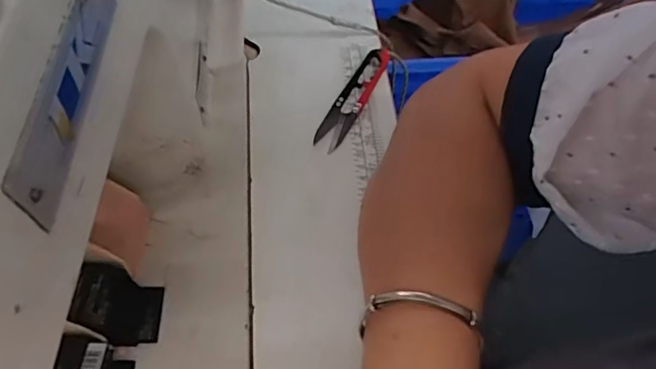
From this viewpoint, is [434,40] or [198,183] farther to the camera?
[434,40]

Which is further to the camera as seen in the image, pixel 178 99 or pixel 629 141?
pixel 178 99

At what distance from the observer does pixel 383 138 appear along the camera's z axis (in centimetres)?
41.4

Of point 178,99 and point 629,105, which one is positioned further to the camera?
point 178,99

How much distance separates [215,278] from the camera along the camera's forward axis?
13.88 inches

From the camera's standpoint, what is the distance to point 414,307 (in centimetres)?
27.7

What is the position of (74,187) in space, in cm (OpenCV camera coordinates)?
(-8.1, 0.1, 18.1)

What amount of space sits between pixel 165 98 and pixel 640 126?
25.8 cm

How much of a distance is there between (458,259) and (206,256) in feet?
0.525

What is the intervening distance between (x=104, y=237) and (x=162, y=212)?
0.149 ft

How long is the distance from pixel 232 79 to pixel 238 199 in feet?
0.354

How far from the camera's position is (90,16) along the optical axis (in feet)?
0.663

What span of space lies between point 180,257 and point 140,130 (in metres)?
0.084

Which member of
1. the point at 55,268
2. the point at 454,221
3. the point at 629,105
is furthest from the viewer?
the point at 454,221

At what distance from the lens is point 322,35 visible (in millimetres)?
475

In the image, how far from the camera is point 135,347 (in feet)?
1.056

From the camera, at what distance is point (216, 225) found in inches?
14.61

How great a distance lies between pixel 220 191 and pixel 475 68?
184 mm

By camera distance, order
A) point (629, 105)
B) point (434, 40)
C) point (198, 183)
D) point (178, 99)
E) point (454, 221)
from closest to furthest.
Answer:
1. point (629, 105)
2. point (454, 221)
3. point (178, 99)
4. point (198, 183)
5. point (434, 40)

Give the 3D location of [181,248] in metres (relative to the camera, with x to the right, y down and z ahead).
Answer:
(-0.094, 0.041, 0.363)

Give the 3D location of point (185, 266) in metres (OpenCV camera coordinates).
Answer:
(-0.090, 0.052, 0.356)

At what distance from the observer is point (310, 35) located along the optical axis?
0.479m

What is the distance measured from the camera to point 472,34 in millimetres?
622
